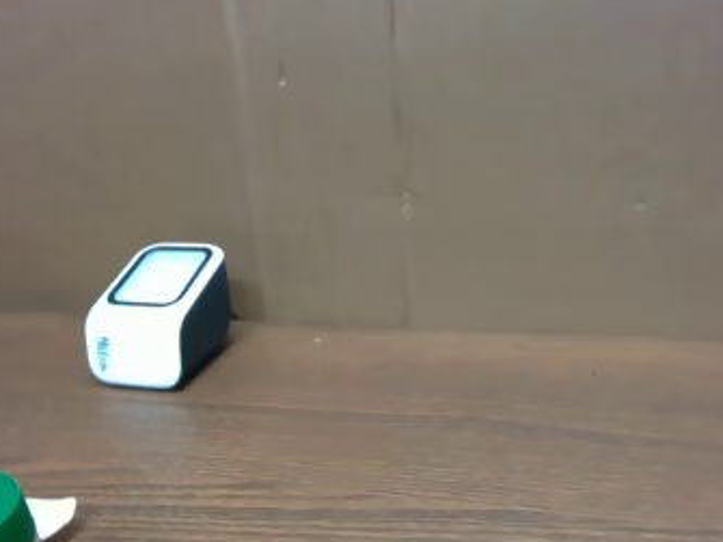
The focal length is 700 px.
how wide is the white scanner, more than 71 millimeters?
yes
Checking: how far is the wooden table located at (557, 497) from my camera right now? Roughly is fine.
412 millimeters
What's the spatial distance between the white scanner located at (158, 316) and the wooden table? Roughly is fine.
335 millimeters
